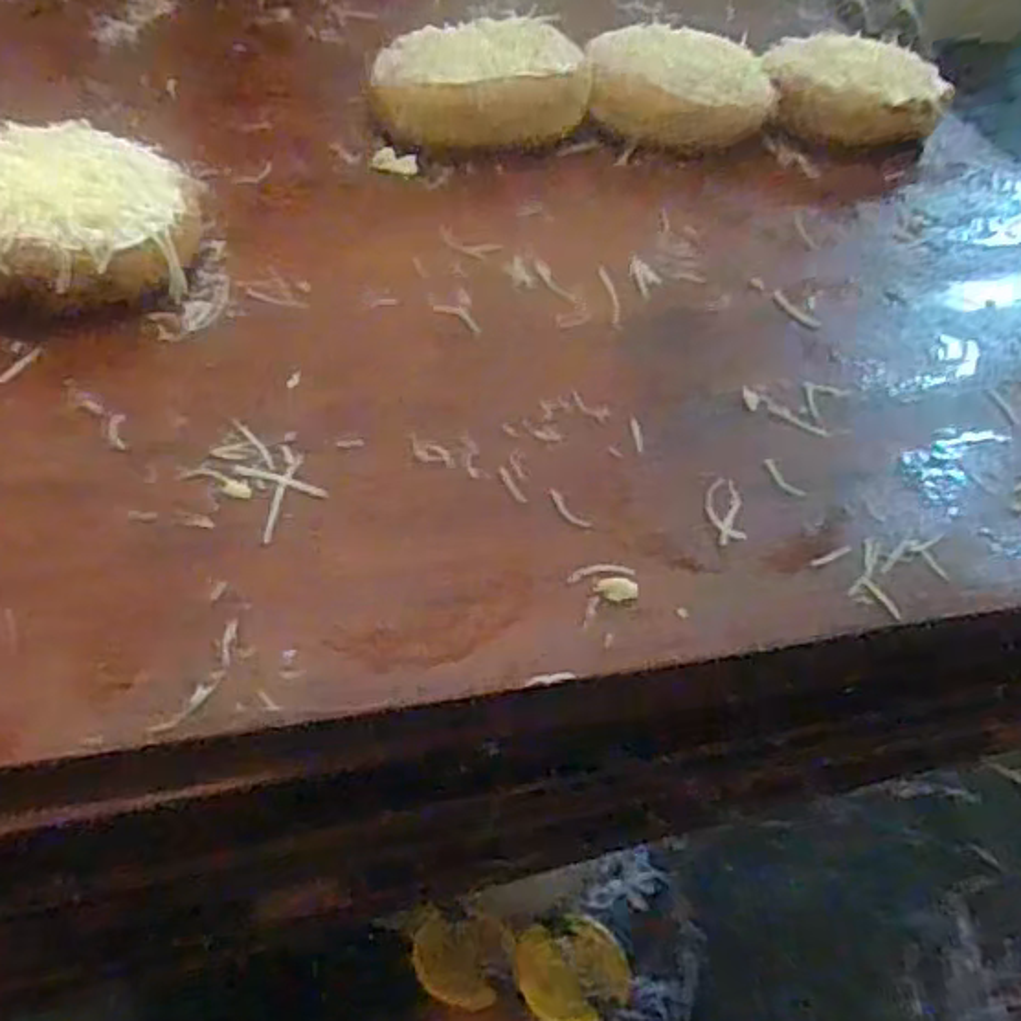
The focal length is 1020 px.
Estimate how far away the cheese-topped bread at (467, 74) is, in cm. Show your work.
Edges: (369, 86), (591, 78)
True size: about 10.5 cm
Size in the image = sqrt((591 - 369)^2 + (86 - 78)^2) = 222 px
Depth = focal length * true size / size in the image = 1020 * 10.5 / 222 = 48.2 cm
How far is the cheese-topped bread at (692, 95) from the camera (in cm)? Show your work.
Edges: (589, 98), (777, 96)
True size: about 9.3 cm
Size in the image = sqrt((777 - 589)^2 + (98 - 96)^2) = 188 px
Depth = focal length * true size / size in the image = 1020 * 9.3 / 188 = 50.5 cm
